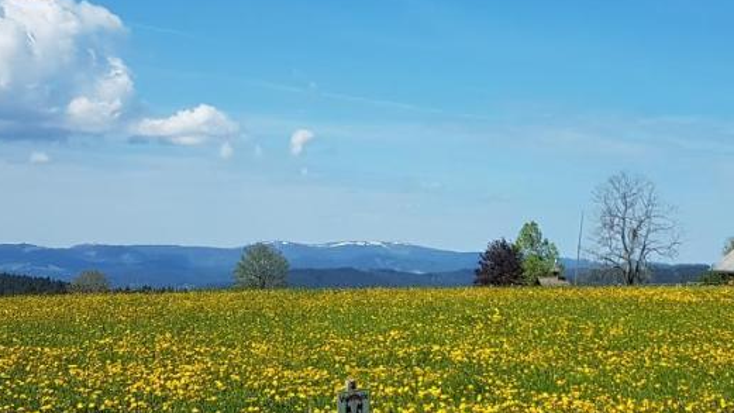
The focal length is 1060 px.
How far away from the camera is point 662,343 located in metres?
25.7

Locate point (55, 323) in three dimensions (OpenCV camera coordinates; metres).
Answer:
(-9.36, 3.50, 33.51)

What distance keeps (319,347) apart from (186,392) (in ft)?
22.1

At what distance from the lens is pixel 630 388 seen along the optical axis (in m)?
19.1

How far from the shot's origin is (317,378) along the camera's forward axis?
20.9 meters

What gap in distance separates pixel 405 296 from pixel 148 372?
2349 cm

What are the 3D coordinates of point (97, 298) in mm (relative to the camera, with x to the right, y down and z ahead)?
(-10975, 3721, 45289)

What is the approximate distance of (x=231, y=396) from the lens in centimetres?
1924

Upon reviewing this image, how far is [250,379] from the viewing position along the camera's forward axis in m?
20.9

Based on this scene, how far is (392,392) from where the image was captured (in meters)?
19.3

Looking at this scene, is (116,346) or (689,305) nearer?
(116,346)

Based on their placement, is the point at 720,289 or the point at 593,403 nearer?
the point at 593,403

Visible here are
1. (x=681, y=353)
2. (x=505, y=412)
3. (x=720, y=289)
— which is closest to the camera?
(x=505, y=412)

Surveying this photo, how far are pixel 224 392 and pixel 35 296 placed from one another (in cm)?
2868

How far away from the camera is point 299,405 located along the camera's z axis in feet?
60.1

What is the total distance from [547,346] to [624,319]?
7.55 meters

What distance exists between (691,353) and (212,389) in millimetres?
10743

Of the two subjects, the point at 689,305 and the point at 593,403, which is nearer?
the point at 593,403

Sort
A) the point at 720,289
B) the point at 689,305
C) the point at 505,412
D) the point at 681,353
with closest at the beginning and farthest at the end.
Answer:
1. the point at 505,412
2. the point at 681,353
3. the point at 689,305
4. the point at 720,289

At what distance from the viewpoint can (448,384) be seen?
2009cm

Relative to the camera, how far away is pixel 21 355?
25191 mm

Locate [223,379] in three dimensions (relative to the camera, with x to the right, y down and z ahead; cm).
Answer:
(-272, 333, 2110)

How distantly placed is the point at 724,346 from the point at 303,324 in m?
12.5
